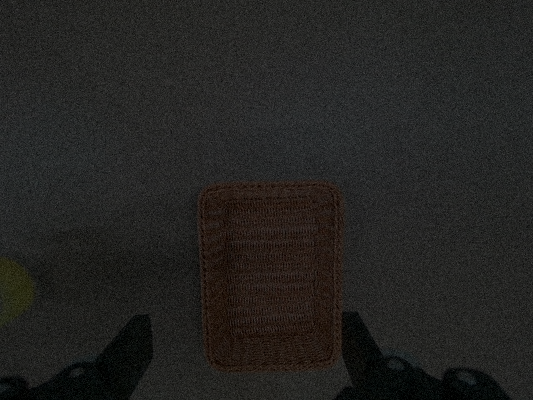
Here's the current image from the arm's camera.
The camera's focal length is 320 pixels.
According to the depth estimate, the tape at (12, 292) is 0.552 m from the camera.
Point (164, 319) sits 0.619 m from the camera.
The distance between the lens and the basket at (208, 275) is 0.558 m.
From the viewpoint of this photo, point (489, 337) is 0.630 m away.
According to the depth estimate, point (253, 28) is 0.555 m from the camera.
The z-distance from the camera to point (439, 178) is 0.590 m.
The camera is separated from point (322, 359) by 0.575 m.
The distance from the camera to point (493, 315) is 0.624 m.
